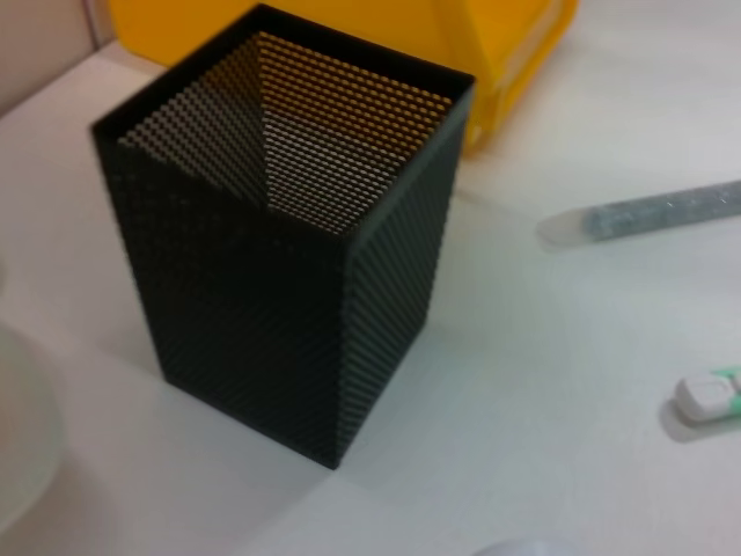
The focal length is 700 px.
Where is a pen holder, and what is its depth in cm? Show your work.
Location: (279, 173)
Edges: (199, 397), (326, 28)
Size in the image = √((326 − 199)² + (397 − 28)²) = 390 px
Physical size ≈ 12.6 cm
Depth = focal length × physical size ÷ size in the image = 700 × 12.6 ÷ 390 = 22.6 cm
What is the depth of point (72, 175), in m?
0.32
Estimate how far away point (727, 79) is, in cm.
37.9
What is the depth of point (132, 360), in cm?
25.4
